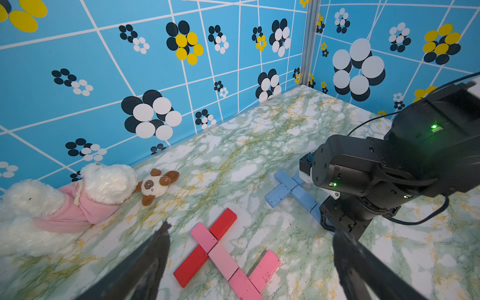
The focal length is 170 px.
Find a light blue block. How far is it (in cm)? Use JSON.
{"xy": [280, 192], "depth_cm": 42.4}
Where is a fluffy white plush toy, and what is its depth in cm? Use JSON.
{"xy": [52, 215], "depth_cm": 30.9}
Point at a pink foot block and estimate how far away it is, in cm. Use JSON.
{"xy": [269, 264], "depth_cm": 31.8}
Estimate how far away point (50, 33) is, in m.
0.347
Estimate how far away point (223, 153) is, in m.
0.556
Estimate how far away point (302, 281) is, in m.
0.308
